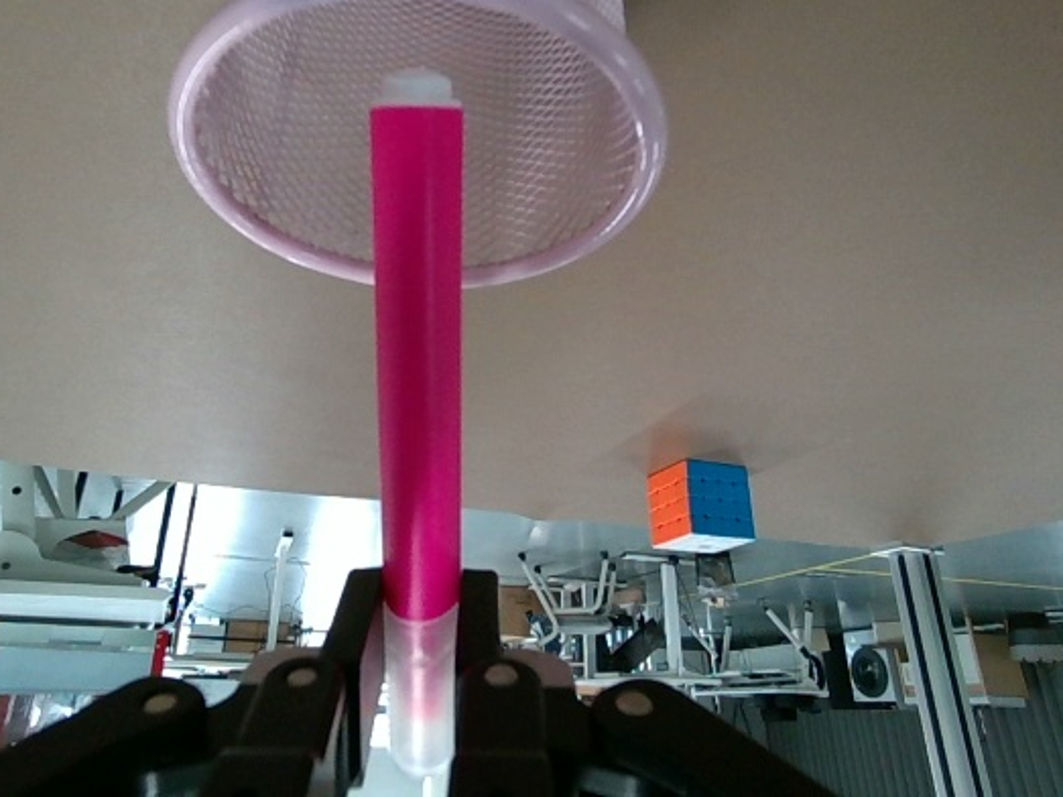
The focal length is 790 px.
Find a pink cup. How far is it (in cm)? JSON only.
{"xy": [515, 157], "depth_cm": 18.3}
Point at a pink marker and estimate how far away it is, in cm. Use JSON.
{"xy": [421, 413], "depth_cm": 12.5}
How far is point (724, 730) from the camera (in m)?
0.103
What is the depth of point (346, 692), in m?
0.122
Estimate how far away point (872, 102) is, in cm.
26.2
